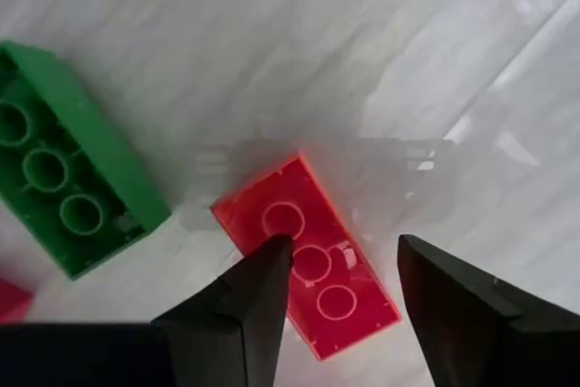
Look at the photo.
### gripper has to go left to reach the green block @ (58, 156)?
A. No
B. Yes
B.

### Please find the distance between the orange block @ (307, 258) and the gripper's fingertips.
10mm

